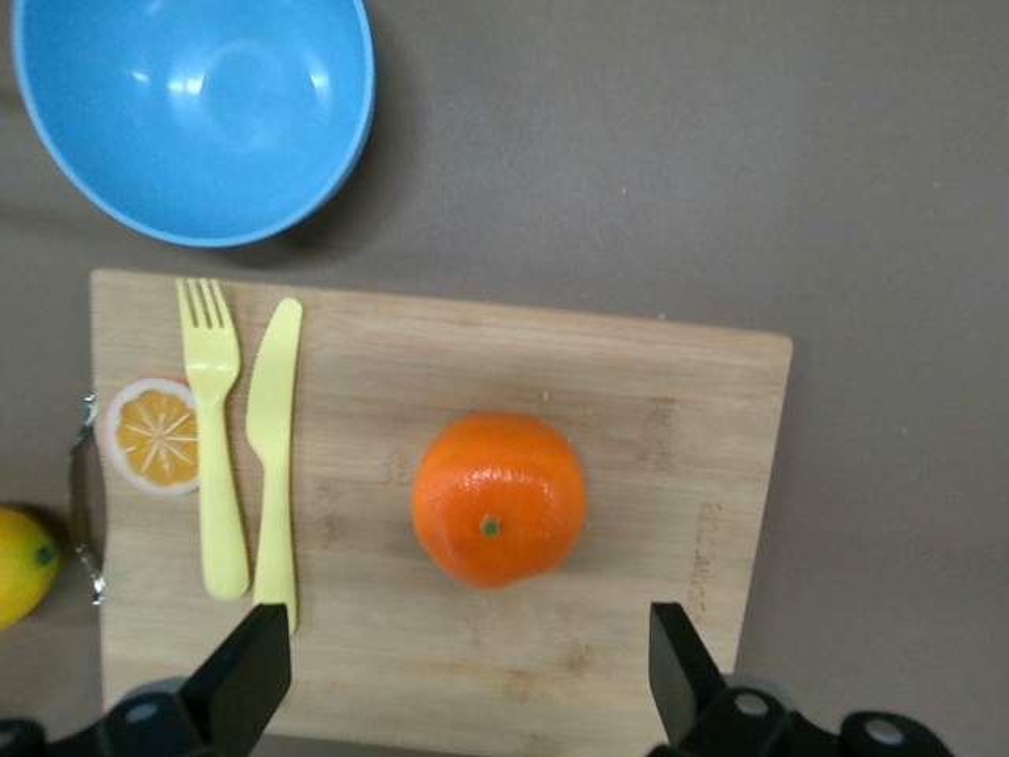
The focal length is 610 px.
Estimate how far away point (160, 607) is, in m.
0.31
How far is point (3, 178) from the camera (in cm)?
28.7
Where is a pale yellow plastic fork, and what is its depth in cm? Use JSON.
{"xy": [212, 426], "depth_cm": 28.7}
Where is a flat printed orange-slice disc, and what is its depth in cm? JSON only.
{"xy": [153, 434], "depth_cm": 29.1}
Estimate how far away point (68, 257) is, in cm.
29.2
